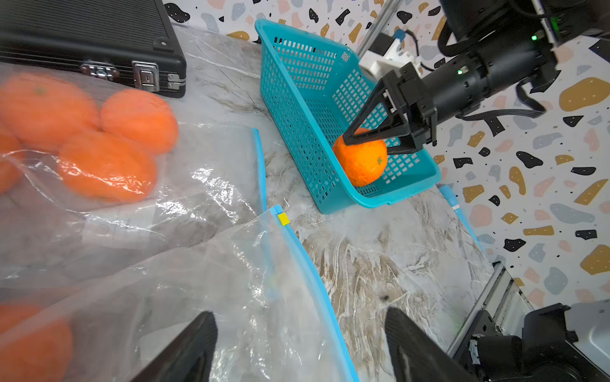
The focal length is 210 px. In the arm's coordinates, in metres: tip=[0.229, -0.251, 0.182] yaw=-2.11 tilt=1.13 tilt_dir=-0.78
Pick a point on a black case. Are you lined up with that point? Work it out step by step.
Black case: at (113, 40)
Spot straight below the gripper: (225, 340)
Offset right in the image ≈ -0.196 m
Offset up in the image ≈ 0.272 m
Image right, in the arm's axes = (cos(yaw), sin(yaw)) = (cos(-2.11), sin(-2.11)) = (-0.513, -0.858)
Image up, in the arm's axes = (-sin(yaw), cos(yaw)) = (0.858, -0.513)
Move = offset right × image right + offset up × image up = -0.196 × (-0.513, -0.858) + 0.272 × (0.858, -0.513) = (0.334, 0.029) m
Goal = tip + move = (0.229, -0.251) + (0.334, 0.029) = (0.563, -0.222) m
Length of the move = √(0.334² + 0.029²) = 0.335 m
Lined up (within 0.02 m)? 0.335 ≥ 0.02, so no
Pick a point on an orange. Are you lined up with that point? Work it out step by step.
Orange: at (138, 117)
Spot straight below the gripper: (225, 340)
Offset right in the image ≈ -0.135 m
Offset up in the image ≈ 0.175 m
Image right, in the arm's axes = (cos(yaw), sin(yaw)) = (cos(-2.11), sin(-2.11)) = (-0.513, -0.858)
Image up, in the arm's axes = (-sin(yaw), cos(yaw)) = (0.858, -0.513)
Move = offset right × image right + offset up × image up = -0.135 × (-0.513, -0.858) + 0.175 × (0.858, -0.513) = (0.219, 0.026) m
Goal = tip + move = (0.229, -0.251) + (0.219, 0.026) = (0.448, -0.225) m
Length of the move = √(0.219² + 0.026²) = 0.221 m
Lined up (within 0.02 m)? 0.221 ≥ 0.02, so no
